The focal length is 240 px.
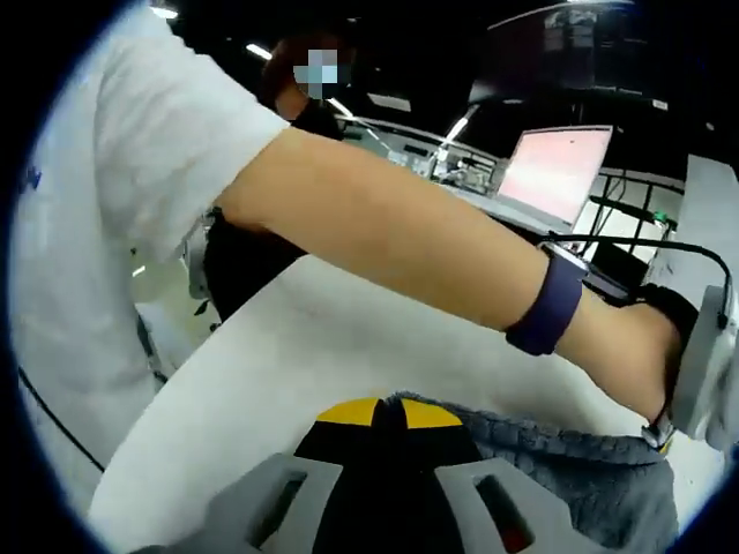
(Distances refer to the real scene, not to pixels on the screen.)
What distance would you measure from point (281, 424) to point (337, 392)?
44mm

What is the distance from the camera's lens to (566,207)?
0.316 m

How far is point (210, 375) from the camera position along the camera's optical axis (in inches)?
4.95

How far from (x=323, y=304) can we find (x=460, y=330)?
14.2cm

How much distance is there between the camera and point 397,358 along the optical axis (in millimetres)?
189

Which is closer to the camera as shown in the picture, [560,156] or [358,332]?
[358,332]

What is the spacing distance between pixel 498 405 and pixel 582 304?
4.35 inches

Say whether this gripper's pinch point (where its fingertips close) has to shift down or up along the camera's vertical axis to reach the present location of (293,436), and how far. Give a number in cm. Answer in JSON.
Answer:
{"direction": "down", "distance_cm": 2.7}

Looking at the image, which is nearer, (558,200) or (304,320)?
(304,320)

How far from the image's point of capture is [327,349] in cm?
18.1

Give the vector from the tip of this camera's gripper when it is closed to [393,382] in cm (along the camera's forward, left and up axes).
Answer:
(3.9, 0.4, -1.1)

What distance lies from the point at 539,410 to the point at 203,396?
256 mm

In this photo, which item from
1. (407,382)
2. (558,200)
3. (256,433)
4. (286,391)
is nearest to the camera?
(256,433)

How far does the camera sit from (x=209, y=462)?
7.8cm

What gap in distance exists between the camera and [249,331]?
0.569 feet

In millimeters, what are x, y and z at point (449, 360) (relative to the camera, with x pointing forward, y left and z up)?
(201, -58, -62)

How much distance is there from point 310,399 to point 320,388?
0.48 inches

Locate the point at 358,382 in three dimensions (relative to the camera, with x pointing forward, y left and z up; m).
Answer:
(0.160, 0.017, -0.064)

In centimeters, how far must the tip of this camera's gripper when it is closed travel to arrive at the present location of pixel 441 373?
7.0

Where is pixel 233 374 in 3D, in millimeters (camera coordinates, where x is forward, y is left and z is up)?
(134, 99, -57)

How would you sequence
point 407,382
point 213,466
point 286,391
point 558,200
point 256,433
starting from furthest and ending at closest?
point 558,200 → point 407,382 → point 286,391 → point 256,433 → point 213,466

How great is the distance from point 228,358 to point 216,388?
28mm

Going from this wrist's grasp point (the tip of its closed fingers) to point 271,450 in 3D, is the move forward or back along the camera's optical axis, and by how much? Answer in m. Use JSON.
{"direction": "back", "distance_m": 0.028}

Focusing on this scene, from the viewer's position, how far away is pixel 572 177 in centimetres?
30.5

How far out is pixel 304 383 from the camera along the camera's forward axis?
0.147m

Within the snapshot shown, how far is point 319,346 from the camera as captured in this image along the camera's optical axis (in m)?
0.181
